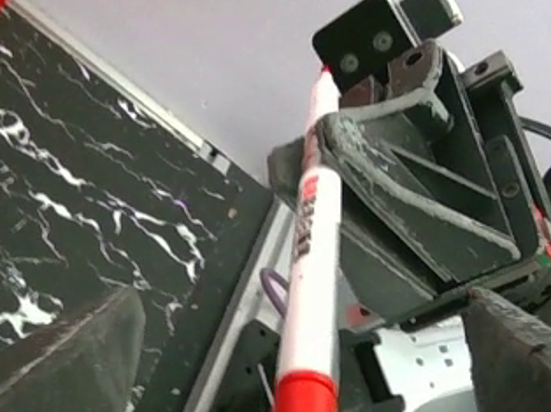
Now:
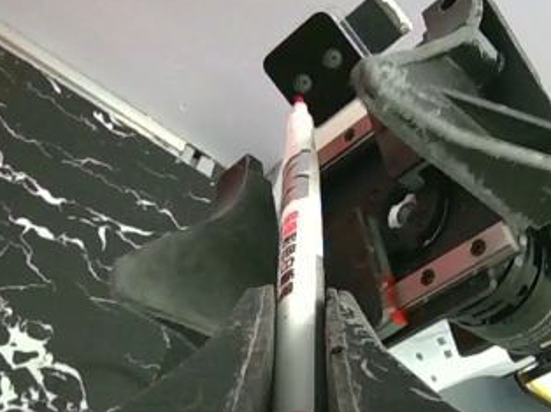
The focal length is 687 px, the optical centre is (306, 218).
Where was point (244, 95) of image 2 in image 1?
[267, 97]
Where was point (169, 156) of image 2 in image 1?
[187, 151]
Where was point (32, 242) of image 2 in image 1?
[49, 219]
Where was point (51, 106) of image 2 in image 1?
[79, 90]
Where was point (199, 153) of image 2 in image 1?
[215, 151]
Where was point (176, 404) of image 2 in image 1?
on the gripper
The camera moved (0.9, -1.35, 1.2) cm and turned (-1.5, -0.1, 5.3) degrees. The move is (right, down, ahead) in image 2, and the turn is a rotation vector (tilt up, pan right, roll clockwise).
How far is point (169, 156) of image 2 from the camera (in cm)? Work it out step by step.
In image 1: (187, 151)
Lens distortion: small
With the camera's turn undone = (187, 151) rotated by (1.5, 0.1, -5.3) degrees = (181, 144)
Parallax in x = 181 − 169 = 12 px
Pixels from centre = 181 − 306 = -125 px
Depth = (focal length × move right − pixels from centre × move ahead) ÷ parallax = (687 × 0.9 − (-125) × 1.2) ÷ 12 = (618.3 − (-150)) ÷ 12 = 768.3 ÷ 12 = 64.0 cm
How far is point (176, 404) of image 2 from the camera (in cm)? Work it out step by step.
In image 1: it moves with the camera, so can't triangulate
Depth ≈ 8.6 cm
